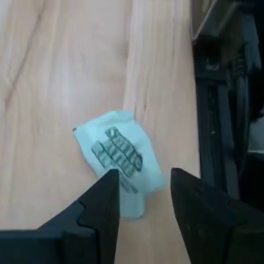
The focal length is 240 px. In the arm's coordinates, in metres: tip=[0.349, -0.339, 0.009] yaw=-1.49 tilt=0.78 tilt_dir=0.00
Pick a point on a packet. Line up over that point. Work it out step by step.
Packet: at (123, 163)
Where the gripper would land: (142, 178)
Gap right in the picture ≈ -0.008 m
Gap up in the picture ≈ 0.008 m
Picture right, in the arm's axes = (cos(yaw), sin(yaw)) = (cos(-1.49), sin(-1.49)) = (0.081, -0.997)
Picture up, in the arm's axes = (-sin(yaw), cos(yaw)) = (0.997, 0.081)
Move = gap right * picture right + gap up * picture up = -0.008 * (0.081, -0.997) + 0.008 * (0.997, 0.081) = (0.007, 0.009) m
Goal = tip + move = (0.349, -0.339) + (0.007, 0.009) = (0.356, -0.330) m
Distance to move = sqrt(0.007^2 + 0.009^2) = 0.011 m
Lined up before moving (within 0.02 m)? 0.011 < 0.02, so yes
